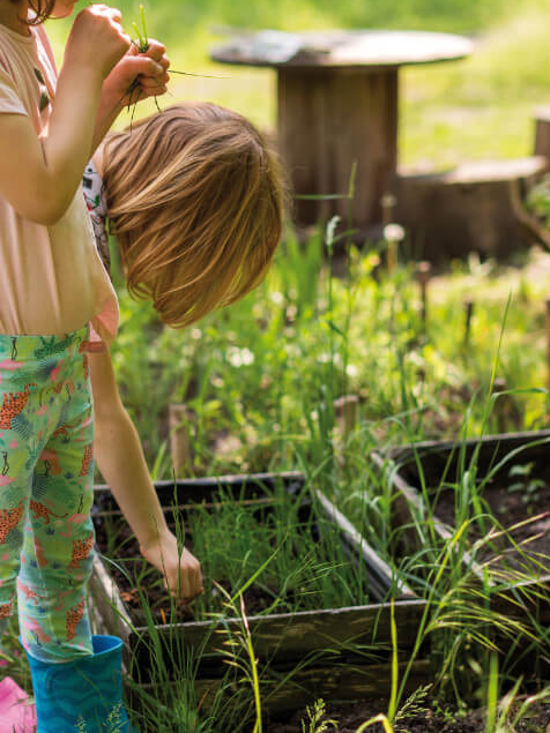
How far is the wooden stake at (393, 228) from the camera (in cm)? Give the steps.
Edges: (390, 192), (394, 269)
Real size: about 23.3 cm
Size in the image = sqrt((394 - 390)^2 + (269 - 192)^2) = 77 px
Focal length: about 1140 px
Distance = focal length * real size / size in the image = 1140 * 23.3 / 77 = 345.0 cm
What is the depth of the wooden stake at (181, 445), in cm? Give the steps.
Edges: (177, 403), (181, 478)
Real size: about 16.6 cm
Size in the image = sqrt((181 - 177)^2 + (478 - 403)^2) = 75 px
Distance = focal length * real size / size in the image = 1140 * 16.6 / 75 = 252.3 cm
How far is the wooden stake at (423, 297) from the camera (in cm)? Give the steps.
Edges: (427, 261), (422, 333)
Real size: about 20.0 cm
Size in the image = sqrt((427 - 422)^2 + (333 - 261)^2) = 72 px
Distance = focal length * real size / size in the image = 1140 * 20.0 / 72 = 316.7 cm
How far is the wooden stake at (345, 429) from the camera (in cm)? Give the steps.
Edges: (342, 395), (341, 467)
Real size: about 15.3 cm
Size in the image = sqrt((342 - 341)^2 + (467 - 395)^2) = 72 px
Distance = focal length * real size / size in the image = 1140 * 15.3 / 72 = 242.2 cm
